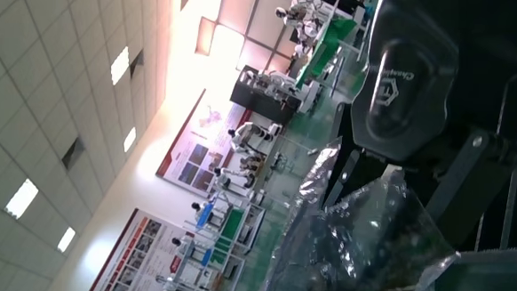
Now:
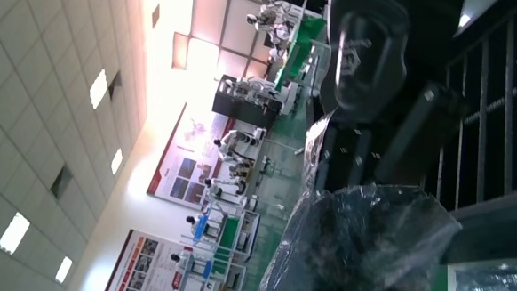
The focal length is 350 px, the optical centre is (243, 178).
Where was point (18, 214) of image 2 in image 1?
[27, 181]
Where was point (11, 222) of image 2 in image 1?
[21, 188]
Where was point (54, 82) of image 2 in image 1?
[77, 54]
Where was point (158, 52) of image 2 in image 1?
[183, 35]
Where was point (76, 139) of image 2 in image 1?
[93, 113]
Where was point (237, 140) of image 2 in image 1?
[252, 133]
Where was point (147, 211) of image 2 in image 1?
[154, 192]
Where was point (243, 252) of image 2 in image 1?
[244, 244]
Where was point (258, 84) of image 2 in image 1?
[280, 79]
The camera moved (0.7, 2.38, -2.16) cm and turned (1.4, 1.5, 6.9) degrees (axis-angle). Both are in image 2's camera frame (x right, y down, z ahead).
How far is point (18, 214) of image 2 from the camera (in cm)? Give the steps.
Same point in image 1: (27, 181)
Lens distortion: small
Corrected for the turn = (27, 181) rotated by (-1.4, -1.5, -6.9) degrees = (16, 217)
Parallax in y = 217 - 214 = 3 px, too small to triangulate
Estimated depth: about 502.4 cm
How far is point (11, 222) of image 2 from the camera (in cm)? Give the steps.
Same point in image 1: (21, 188)
Lens distortion: small
Corrected for the turn = (21, 188) rotated by (-1.4, -1.5, -6.9) degrees = (11, 224)
Parallax in y = 224 - 222 = 2 px, too small to triangulate
Estimated depth: about 494.5 cm
